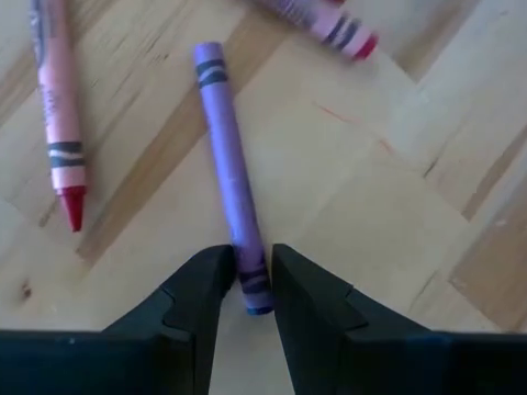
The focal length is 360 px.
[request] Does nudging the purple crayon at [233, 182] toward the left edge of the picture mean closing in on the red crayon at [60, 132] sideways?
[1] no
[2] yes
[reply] 2
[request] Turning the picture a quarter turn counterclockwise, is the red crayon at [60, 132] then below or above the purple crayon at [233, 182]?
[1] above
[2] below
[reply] 2
